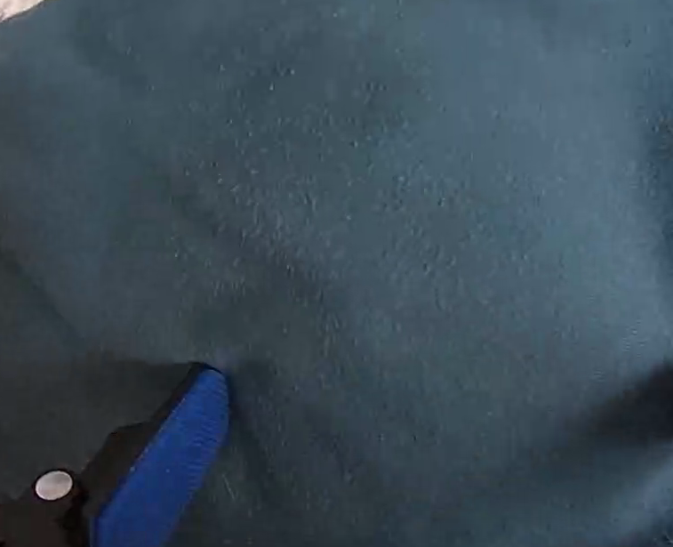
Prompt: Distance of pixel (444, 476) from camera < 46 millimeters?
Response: no

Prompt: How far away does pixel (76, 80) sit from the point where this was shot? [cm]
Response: roughly 11.5 centimeters

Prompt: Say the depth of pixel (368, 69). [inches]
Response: roughly 3.7 inches

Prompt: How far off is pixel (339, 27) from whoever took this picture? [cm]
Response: roughly 9.5 centimeters

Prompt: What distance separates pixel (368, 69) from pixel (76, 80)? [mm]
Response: roughly 73 millimeters

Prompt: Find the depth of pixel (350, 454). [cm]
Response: roughly 9.5 centimeters

